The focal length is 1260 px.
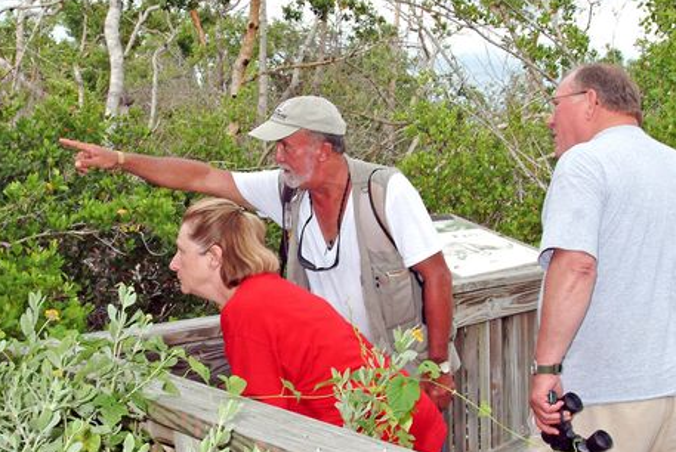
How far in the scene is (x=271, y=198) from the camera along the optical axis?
437 cm

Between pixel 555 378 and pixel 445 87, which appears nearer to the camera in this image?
pixel 555 378

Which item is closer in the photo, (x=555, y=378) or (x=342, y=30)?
(x=555, y=378)

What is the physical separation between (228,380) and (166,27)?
2894 centimetres

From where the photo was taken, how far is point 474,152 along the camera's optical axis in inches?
397

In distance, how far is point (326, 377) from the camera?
3167 mm

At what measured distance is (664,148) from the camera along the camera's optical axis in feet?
13.0

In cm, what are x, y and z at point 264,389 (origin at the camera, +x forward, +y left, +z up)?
(320, 19, -42)

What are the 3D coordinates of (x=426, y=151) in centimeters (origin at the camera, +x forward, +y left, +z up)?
(1046, -72, 60)

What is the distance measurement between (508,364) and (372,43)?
2321cm

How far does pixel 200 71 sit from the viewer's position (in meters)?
30.9

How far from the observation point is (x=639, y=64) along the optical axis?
523 inches

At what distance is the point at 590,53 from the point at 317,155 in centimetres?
874

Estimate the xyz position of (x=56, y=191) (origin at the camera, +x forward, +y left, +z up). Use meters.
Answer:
(5.20, 1.17, 0.14)

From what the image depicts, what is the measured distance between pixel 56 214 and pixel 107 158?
66 centimetres

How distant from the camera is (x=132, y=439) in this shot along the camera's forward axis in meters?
2.16

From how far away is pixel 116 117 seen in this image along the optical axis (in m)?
6.94

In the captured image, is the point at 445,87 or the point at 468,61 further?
the point at 468,61

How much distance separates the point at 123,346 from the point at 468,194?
7.29 meters

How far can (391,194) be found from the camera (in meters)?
3.94

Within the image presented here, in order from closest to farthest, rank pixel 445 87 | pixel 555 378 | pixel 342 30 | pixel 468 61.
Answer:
pixel 555 378 → pixel 445 87 → pixel 468 61 → pixel 342 30

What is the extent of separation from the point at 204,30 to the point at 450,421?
2543cm

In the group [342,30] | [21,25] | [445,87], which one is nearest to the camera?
[445,87]
